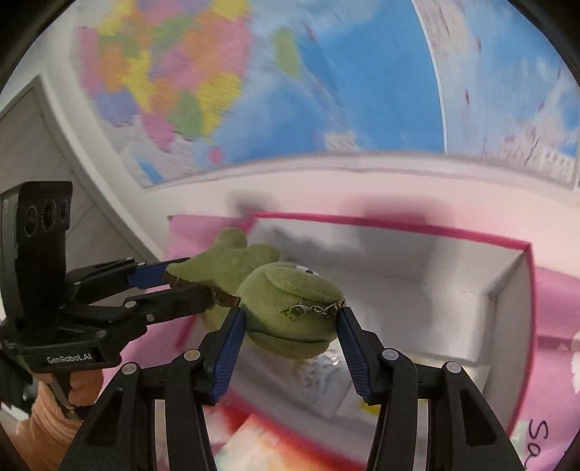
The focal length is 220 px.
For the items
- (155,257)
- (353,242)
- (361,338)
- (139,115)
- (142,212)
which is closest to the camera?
(361,338)

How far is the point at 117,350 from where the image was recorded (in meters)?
0.075

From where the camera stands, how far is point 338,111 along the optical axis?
5.95 inches

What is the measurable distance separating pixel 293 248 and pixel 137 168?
517mm

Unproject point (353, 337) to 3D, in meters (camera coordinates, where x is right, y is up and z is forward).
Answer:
(0.026, -0.035, 0.088)

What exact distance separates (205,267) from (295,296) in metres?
0.073

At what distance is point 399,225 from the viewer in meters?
0.163

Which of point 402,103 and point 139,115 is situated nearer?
point 402,103

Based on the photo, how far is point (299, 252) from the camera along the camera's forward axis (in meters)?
0.282

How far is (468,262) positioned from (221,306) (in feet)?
0.662

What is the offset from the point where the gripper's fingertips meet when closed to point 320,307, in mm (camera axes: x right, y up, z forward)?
(13, 10, -19)

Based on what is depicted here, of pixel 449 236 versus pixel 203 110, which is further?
pixel 203 110

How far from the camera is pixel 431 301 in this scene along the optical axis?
0.651 feet

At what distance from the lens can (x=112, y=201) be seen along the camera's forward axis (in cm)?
98.4

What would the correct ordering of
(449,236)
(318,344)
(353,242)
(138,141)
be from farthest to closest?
(138,141), (353,242), (449,236), (318,344)

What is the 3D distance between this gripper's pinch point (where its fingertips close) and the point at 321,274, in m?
0.157

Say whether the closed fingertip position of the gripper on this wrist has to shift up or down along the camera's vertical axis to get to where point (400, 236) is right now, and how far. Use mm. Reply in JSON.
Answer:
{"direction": "up", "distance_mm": 52}

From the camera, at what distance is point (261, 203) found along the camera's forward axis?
1.027ft

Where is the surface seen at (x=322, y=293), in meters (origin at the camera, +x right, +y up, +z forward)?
(0.015, -0.020, 0.112)

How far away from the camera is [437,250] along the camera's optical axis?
160mm

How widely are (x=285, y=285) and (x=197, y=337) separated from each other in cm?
14.5

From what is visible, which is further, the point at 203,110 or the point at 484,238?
the point at 203,110

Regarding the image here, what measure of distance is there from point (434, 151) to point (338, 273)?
17.9 centimetres

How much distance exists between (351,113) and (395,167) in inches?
2.29

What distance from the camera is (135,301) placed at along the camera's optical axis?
3.87 inches

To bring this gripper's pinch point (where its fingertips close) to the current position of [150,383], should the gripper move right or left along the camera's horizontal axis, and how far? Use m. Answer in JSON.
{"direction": "left", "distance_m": 0.052}

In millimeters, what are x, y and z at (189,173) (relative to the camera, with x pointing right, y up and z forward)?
(-182, 146, 347)
